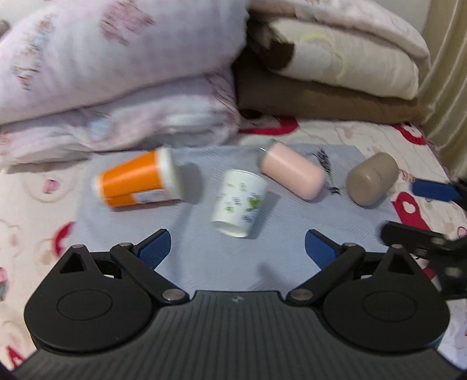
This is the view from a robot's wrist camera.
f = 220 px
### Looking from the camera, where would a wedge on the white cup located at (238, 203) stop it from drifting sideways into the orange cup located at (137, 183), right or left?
left

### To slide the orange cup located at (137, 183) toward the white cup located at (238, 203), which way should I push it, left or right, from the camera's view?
right

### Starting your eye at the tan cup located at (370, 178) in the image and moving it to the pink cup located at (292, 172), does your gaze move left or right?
left

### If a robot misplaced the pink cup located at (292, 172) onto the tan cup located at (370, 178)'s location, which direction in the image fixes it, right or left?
left

